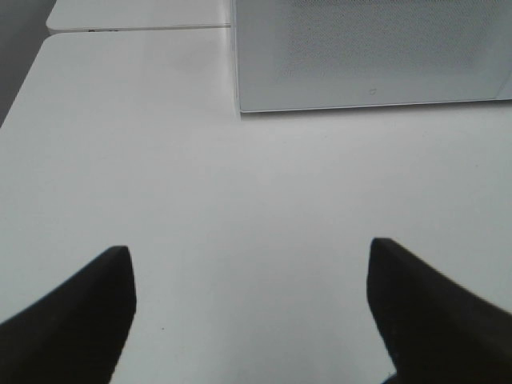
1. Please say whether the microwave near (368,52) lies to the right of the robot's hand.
yes
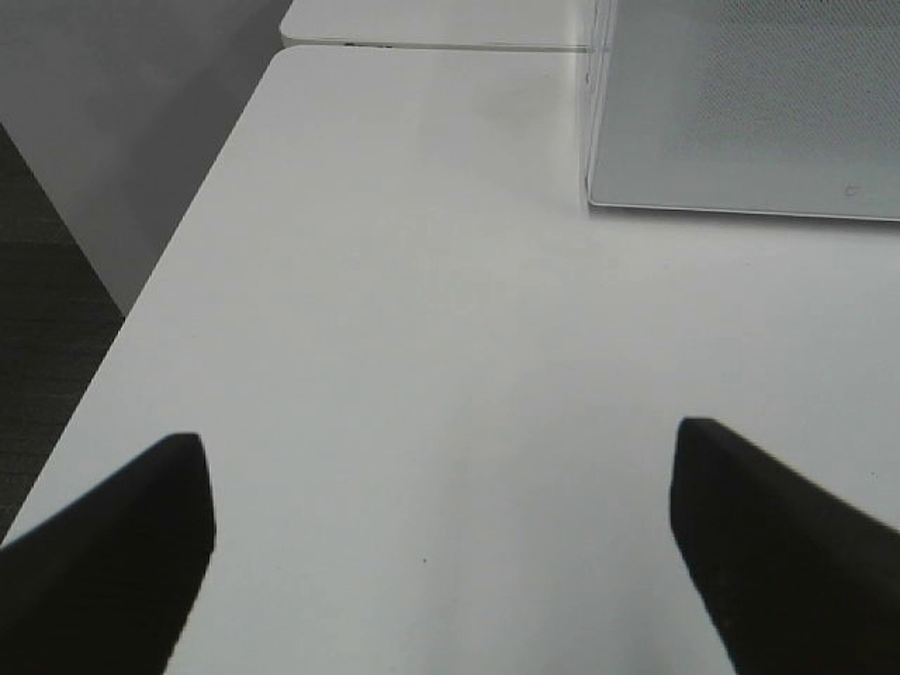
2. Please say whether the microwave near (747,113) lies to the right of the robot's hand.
yes
